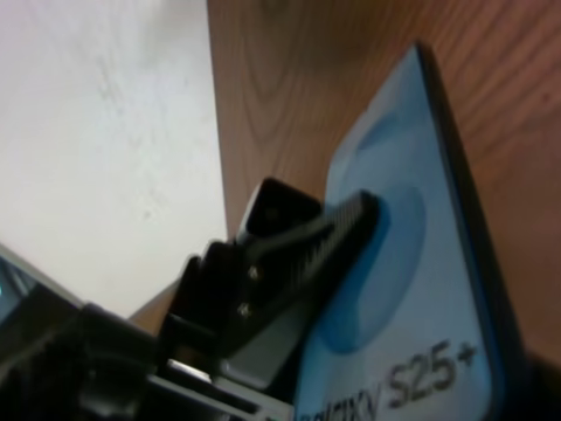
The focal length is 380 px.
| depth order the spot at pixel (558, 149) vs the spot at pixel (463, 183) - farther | The spot at pixel (558, 149). |
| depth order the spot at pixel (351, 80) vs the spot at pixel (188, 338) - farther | The spot at pixel (351, 80). |
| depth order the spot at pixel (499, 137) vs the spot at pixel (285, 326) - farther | The spot at pixel (499, 137). |
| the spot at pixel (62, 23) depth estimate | 32.6 centimeters. |
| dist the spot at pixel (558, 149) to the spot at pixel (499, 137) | 3.4 centimeters. |
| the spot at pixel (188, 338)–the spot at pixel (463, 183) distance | 12.4 centimeters. |
